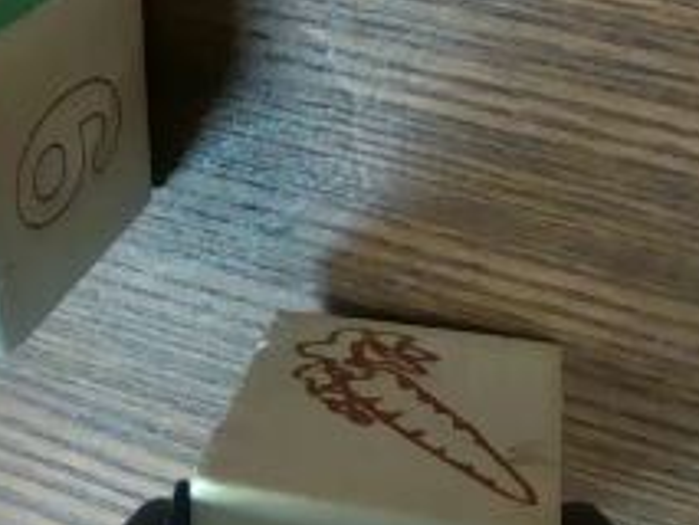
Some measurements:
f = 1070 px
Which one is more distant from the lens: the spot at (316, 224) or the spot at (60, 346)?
the spot at (60, 346)

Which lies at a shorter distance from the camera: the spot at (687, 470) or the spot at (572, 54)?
the spot at (572, 54)

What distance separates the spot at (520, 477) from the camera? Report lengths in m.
0.090m

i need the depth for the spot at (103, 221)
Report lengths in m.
0.106m

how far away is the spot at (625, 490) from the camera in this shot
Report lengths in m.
0.118m

